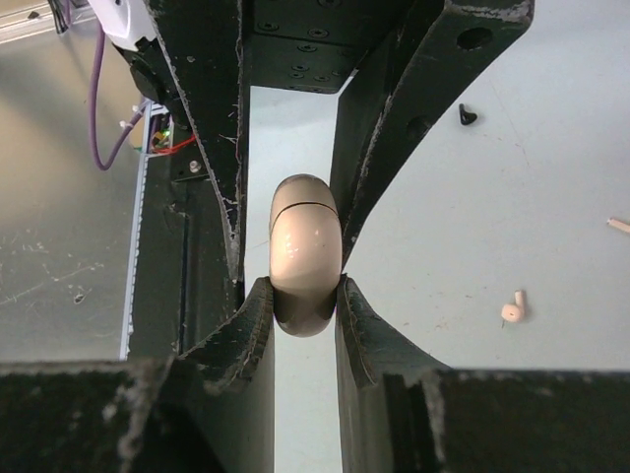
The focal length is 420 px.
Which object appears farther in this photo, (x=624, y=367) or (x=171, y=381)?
(x=624, y=367)

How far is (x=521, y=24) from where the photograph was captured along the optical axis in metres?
0.089

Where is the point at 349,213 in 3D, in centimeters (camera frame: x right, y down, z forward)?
(1.2, -0.8, 14.8)

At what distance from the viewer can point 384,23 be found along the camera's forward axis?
0.117 m

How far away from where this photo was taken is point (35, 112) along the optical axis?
621 millimetres

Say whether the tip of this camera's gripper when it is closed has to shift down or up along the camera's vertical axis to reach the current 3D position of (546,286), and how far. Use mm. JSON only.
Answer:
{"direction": "down", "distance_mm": 28}

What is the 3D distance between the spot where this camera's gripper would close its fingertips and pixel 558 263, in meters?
0.333

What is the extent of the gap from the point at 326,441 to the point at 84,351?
47.2 centimetres

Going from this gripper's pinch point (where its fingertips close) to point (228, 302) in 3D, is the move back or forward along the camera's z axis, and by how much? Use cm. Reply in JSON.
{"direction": "forward", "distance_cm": 29.0}

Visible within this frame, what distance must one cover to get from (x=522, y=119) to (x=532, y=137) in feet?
0.080

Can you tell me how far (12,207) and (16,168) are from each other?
0.212 ft

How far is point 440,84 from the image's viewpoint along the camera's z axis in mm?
108

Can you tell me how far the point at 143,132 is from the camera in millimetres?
559

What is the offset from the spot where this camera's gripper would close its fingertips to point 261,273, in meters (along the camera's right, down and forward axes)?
(-0.055, 0.021, 0.299)

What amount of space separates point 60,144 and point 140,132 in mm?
124

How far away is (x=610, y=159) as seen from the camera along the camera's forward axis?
1.384 ft

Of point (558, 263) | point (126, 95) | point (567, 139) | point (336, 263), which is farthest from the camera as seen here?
point (126, 95)

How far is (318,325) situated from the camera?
99 mm

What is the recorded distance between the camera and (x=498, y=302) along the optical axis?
38.9 cm

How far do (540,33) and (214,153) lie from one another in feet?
1.712

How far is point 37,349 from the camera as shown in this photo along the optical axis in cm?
46.0

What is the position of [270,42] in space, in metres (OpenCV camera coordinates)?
(-0.014, -0.061, 0.133)

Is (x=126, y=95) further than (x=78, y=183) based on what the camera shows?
Yes

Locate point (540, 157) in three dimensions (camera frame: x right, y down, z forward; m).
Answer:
(0.233, -0.082, 0.438)

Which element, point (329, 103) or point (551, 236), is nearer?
point (551, 236)

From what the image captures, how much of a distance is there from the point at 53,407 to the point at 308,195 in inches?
4.18

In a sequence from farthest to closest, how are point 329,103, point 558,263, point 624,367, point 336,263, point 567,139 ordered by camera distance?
point 329,103 → point 567,139 → point 558,263 → point 624,367 → point 336,263
